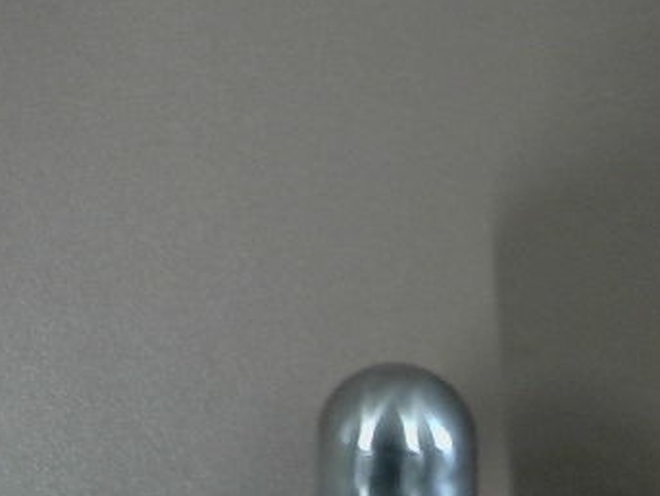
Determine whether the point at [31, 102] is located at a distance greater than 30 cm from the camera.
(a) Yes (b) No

(b) No

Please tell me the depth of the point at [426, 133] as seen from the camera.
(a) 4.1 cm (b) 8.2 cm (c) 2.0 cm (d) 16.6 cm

(d) 16.6 cm

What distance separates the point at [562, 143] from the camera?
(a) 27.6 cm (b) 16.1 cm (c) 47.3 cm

(b) 16.1 cm

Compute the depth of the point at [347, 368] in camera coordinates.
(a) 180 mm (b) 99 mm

(a) 180 mm

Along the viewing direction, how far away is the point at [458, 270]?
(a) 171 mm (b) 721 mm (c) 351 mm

(a) 171 mm

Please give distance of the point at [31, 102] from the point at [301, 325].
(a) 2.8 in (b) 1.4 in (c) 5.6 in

(a) 2.8 in

